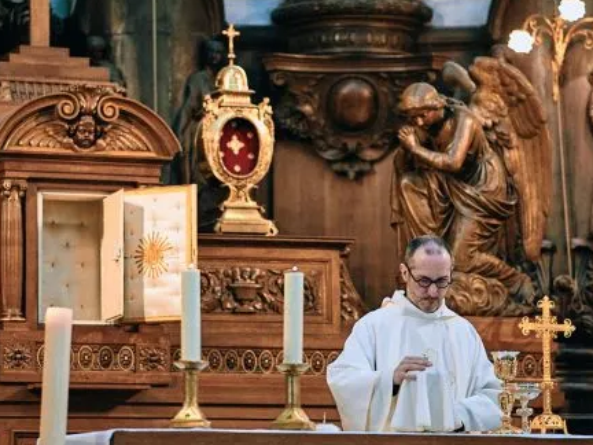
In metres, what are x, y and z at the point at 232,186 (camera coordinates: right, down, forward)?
(-0.37, -0.21, 13.23)

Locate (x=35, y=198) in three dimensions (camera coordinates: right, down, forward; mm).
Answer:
(-1374, -126, 11984)

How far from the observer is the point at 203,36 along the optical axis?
14.1 metres

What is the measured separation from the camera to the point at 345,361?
8.79m

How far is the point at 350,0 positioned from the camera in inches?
564

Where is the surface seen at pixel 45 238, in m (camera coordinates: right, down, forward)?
(-1.34, 0.08, 12.19)

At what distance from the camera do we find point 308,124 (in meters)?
14.3

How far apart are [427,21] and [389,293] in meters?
1.85

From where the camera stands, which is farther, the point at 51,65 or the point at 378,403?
the point at 51,65

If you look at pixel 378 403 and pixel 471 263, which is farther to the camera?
pixel 471 263

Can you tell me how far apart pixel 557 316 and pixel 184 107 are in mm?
2609

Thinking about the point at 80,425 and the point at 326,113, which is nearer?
the point at 80,425

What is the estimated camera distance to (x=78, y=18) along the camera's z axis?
14058 millimetres

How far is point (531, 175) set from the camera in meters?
14.0

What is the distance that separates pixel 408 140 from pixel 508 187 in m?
0.70

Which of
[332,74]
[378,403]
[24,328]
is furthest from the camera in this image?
[332,74]

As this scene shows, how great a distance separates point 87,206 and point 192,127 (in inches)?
63.4

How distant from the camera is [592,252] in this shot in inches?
554

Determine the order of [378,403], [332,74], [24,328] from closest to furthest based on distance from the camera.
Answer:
[378,403], [24,328], [332,74]

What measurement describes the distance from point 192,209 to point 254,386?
1.17m

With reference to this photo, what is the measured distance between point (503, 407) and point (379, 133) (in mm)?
4810

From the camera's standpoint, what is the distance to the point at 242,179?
13252 millimetres

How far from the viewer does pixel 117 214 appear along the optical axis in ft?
39.0
